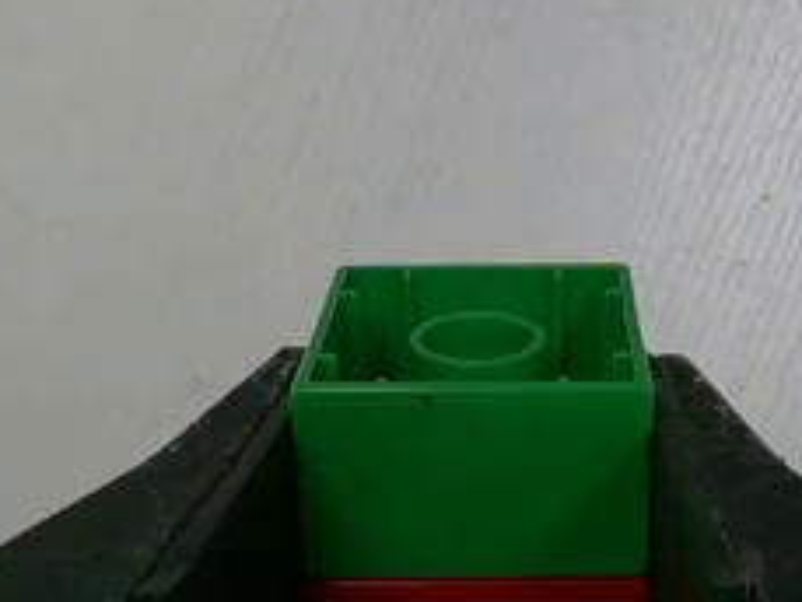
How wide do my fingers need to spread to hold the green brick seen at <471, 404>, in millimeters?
32 mm
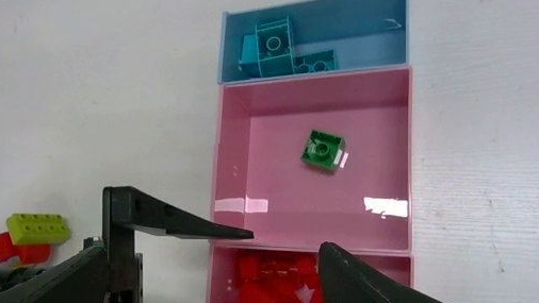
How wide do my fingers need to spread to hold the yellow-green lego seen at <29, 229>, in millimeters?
35 mm
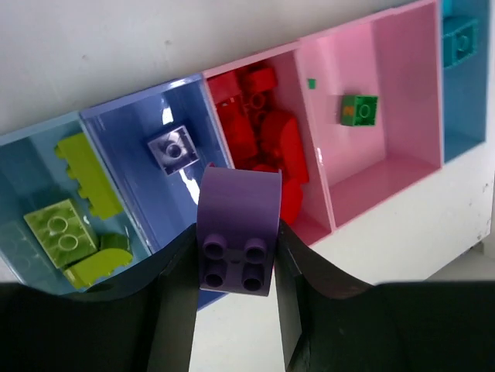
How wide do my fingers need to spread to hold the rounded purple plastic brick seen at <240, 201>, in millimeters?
31 mm
